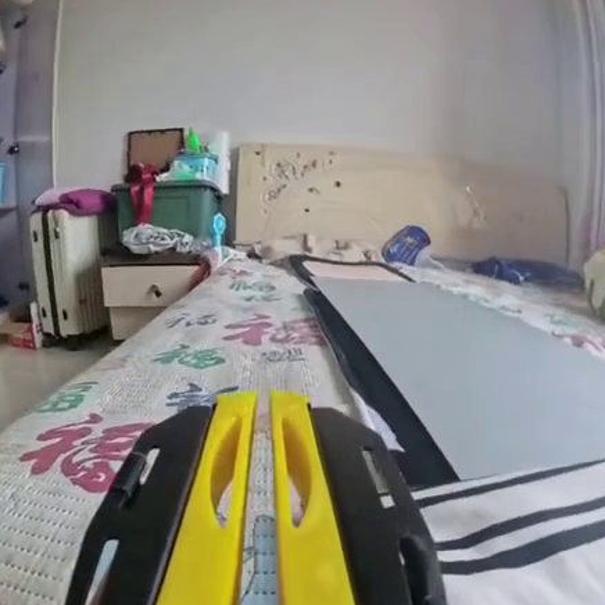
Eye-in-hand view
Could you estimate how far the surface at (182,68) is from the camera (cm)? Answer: 232 cm from the camera.
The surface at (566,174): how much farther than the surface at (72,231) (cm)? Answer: Just about 61 cm.
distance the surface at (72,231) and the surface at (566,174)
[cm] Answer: Looks like 340 cm.
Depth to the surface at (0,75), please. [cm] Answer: Somewhere near 205 cm.
